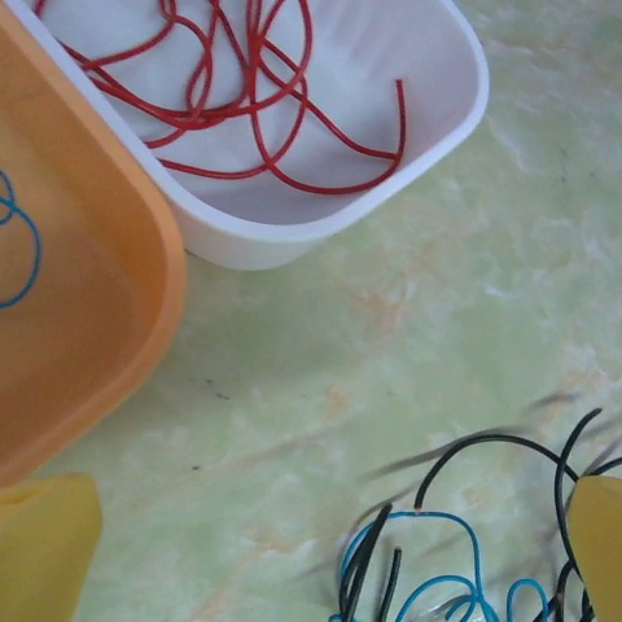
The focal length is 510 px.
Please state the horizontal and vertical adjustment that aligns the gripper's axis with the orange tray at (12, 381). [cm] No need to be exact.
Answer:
Move the gripper 12 centimeters left and 4 centimeters down.
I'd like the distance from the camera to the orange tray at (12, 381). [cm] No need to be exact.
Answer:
The orange tray sits about 19 centimeters away.
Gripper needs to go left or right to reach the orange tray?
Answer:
Left.
